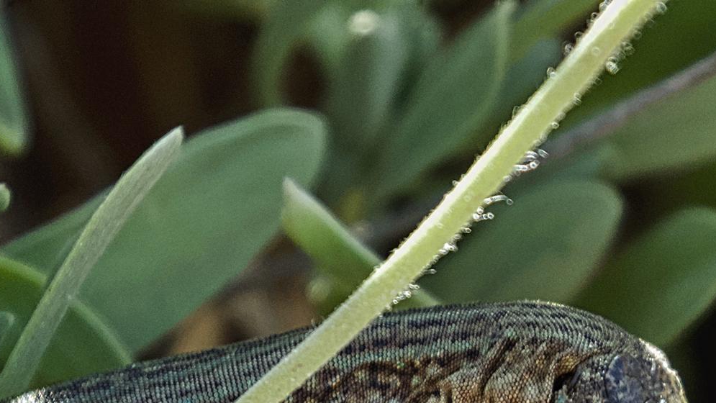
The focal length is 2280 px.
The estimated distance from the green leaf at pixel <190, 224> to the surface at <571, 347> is 34mm.
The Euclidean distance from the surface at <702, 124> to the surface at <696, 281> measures 25mm.
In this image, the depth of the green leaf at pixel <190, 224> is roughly 183mm.
